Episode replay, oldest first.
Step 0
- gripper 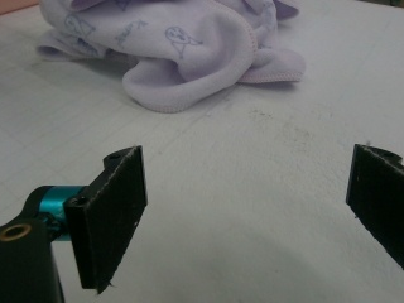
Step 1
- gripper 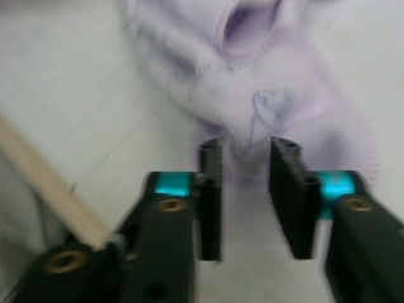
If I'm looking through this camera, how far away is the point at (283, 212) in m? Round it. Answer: 0.09
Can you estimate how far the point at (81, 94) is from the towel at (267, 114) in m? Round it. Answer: 0.15
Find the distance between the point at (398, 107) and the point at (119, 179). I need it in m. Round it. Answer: 0.18
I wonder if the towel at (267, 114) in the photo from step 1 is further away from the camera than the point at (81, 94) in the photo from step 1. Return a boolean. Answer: False
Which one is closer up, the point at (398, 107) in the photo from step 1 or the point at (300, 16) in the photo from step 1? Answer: point at (398, 107) in the photo from step 1
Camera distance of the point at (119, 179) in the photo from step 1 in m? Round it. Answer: 0.17
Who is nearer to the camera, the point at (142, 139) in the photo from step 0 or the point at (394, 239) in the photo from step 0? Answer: point at (394, 239) in the photo from step 0
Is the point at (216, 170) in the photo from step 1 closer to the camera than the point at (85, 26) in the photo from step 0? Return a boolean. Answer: True
